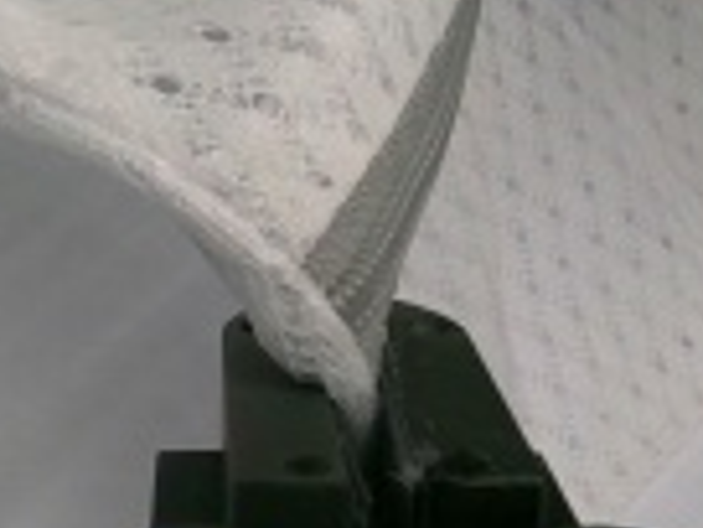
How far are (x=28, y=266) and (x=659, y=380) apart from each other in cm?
9.8

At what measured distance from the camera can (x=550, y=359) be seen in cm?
16.8

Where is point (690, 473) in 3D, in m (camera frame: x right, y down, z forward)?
(0.051, 0.032, 0.174)

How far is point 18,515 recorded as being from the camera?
0.121 m

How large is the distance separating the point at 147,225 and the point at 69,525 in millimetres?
39

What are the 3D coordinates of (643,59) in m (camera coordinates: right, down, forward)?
(0.049, -0.034, 0.202)

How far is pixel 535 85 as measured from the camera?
0.186 meters

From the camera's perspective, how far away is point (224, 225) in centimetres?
9.6

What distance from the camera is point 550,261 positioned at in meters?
0.175

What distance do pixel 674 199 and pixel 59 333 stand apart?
0.109 m

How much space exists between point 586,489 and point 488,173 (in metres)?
0.049

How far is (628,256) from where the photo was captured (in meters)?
0.184

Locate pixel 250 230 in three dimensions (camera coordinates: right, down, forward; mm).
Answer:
(-9, -3, 97)

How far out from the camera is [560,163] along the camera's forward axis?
0.602 ft

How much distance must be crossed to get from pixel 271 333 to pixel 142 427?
0.042 metres

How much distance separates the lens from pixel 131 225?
5.51 inches

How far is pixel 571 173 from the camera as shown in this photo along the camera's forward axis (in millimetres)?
184
